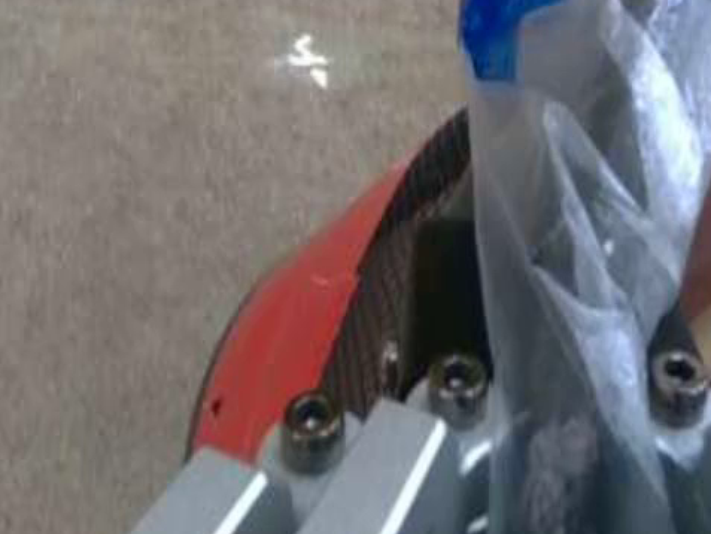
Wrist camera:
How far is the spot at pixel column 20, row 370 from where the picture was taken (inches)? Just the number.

16

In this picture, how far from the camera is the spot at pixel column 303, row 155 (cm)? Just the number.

49

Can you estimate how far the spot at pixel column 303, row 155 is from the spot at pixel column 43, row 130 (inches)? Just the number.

6

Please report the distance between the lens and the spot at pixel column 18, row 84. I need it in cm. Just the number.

45

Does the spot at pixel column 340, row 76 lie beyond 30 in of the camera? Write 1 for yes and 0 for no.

0

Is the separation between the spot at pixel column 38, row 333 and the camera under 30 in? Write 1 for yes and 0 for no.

1

